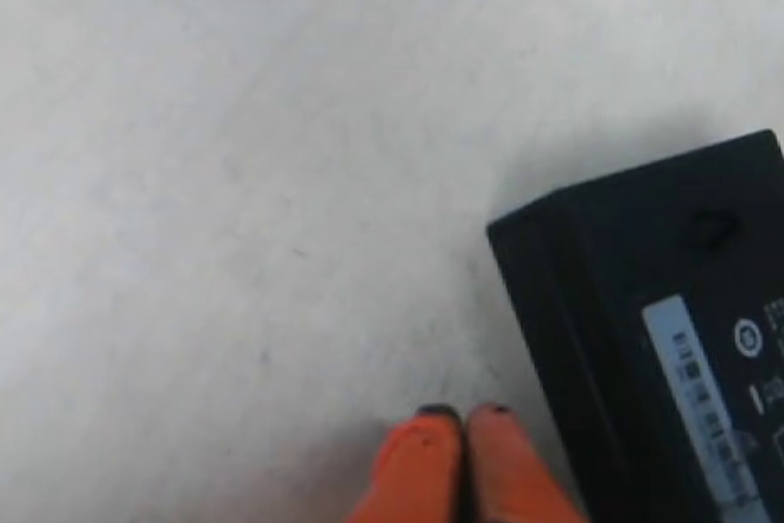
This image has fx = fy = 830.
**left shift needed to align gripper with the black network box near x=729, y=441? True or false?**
false

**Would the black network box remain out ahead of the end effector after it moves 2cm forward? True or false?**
false

